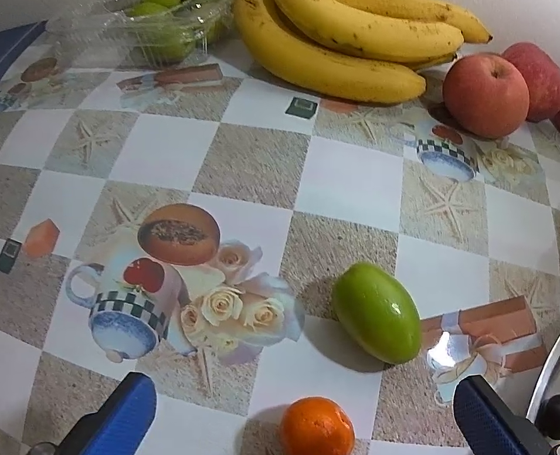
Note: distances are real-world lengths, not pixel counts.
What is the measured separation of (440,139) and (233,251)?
0.178 m

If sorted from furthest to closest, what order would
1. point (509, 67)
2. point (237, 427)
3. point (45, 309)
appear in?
point (509, 67)
point (45, 309)
point (237, 427)

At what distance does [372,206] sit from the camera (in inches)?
8.69

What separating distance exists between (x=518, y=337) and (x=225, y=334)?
179mm

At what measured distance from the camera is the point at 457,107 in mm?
246

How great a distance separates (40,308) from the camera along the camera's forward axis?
187 millimetres

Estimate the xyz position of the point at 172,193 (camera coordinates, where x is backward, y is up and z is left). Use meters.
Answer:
(-0.225, 0.023, 0.069)

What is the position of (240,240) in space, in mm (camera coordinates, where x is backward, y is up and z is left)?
(-210, -7, 23)

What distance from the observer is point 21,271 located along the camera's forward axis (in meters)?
0.198

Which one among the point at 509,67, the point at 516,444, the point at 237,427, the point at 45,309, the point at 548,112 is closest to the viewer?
the point at 516,444

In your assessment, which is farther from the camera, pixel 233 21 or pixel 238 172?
pixel 233 21

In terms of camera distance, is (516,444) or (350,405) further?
(350,405)

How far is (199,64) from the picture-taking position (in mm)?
294

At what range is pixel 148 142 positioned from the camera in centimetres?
24.4

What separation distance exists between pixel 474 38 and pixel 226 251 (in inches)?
10.73

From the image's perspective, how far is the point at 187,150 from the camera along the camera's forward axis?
241mm

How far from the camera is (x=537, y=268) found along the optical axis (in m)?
0.204

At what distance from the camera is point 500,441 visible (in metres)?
0.067

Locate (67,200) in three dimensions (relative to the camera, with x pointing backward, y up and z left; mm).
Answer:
(-223, 23, 150)

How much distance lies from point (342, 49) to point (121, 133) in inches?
6.91

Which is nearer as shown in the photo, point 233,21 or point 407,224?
point 407,224

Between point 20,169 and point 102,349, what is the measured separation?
0.173 metres

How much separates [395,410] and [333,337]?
53 millimetres
